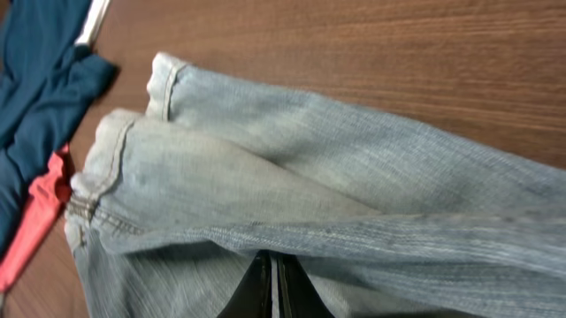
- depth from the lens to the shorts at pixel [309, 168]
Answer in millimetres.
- 152 millimetres
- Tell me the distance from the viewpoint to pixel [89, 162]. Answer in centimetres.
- 22 centimetres
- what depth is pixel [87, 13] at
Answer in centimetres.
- 39 centimetres
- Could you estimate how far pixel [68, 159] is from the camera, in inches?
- 13 inches
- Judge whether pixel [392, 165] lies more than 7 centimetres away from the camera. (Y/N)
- Y
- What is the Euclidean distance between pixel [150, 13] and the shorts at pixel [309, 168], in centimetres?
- 28 centimetres
